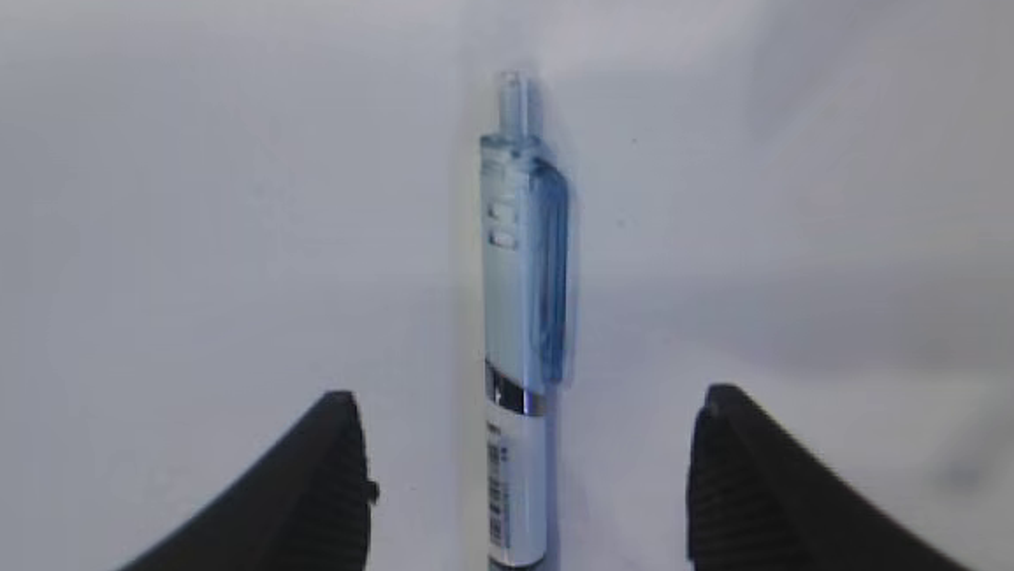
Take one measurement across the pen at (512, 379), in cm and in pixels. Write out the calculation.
Real size ~ 1.5 cm
Endpoints: (485, 379), (561, 379)
Size in pixels = 561 - 485 = 76 px
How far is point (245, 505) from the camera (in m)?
0.086
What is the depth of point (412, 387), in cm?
17.0
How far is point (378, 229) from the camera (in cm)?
16.2
